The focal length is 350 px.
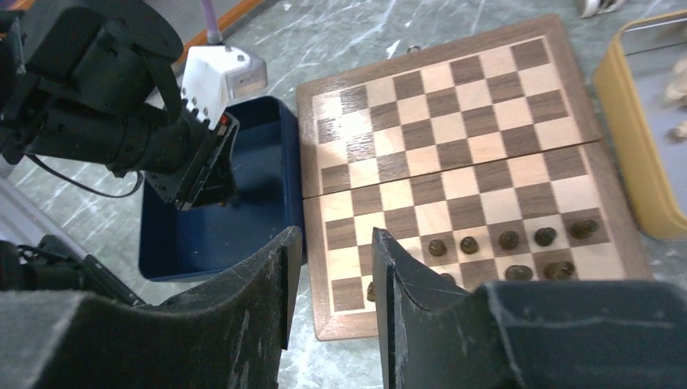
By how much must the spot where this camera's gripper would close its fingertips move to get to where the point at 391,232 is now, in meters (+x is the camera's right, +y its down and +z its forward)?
(0.046, 0.020, 0.192)

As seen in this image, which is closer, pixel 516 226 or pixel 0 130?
pixel 0 130

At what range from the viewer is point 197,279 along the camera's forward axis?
1.304 feet

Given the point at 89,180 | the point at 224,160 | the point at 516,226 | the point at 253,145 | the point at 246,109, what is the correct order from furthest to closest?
the point at 89,180
the point at 253,145
the point at 246,109
the point at 224,160
the point at 516,226

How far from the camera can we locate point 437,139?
1.159ft

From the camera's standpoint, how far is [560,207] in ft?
1.002

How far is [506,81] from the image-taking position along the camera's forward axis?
0.348 m

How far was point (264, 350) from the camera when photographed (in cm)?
9.2

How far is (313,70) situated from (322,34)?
2.10 inches

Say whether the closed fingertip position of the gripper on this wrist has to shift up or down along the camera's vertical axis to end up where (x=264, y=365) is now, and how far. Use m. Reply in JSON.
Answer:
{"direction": "down", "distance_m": 0.026}

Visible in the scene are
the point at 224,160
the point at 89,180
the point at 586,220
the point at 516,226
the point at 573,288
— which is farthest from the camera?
the point at 89,180

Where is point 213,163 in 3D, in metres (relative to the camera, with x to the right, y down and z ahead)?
(-0.129, -0.028, 0.331)

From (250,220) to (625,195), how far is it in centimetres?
38.1

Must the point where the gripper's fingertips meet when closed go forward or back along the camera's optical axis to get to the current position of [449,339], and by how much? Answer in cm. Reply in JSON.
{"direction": "back", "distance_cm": 10.1}

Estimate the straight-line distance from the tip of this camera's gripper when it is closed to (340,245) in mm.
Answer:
207

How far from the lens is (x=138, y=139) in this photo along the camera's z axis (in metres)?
0.269

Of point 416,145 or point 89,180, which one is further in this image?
point 89,180

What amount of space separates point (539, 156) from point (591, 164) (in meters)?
0.043

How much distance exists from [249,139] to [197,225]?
12.6 cm

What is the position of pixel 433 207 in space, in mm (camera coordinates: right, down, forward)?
(80, 14, 336)

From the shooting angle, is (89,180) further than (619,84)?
Yes

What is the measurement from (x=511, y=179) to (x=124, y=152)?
326 mm

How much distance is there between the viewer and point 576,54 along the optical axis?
0.360 meters

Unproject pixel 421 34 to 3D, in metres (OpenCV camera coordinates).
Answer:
(0.086, -0.190, 0.419)

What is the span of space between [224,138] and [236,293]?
0.273 meters

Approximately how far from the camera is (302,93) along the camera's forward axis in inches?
16.38

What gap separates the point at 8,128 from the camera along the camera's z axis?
0.663 feet
